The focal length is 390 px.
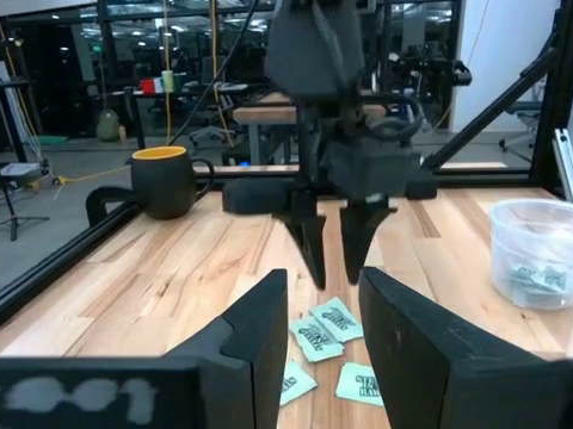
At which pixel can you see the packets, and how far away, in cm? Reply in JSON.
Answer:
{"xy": [327, 331], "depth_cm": 36.1}

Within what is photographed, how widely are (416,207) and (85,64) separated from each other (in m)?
4.579

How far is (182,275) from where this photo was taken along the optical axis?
47.2 centimetres

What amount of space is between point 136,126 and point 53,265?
359.1 centimetres

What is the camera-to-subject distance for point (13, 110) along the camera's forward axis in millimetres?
3563

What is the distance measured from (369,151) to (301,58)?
77 mm

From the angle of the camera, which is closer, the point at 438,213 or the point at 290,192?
the point at 290,192

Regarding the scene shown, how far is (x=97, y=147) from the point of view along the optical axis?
15.503 feet

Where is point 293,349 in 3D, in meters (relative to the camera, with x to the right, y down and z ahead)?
(0.006, 0.120, 0.342)

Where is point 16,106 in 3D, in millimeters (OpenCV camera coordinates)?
(-2494, -996, 3573)

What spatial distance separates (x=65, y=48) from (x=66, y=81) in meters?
0.343

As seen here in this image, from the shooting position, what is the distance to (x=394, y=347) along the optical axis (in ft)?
0.259

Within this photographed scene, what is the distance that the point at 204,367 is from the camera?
3.5 centimetres

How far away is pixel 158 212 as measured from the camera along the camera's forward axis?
0.630 m

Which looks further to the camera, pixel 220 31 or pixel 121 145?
pixel 121 145

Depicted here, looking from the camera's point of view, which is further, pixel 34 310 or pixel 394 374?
pixel 34 310

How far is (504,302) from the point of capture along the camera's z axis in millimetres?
390

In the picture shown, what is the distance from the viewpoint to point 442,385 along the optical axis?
0.061 metres
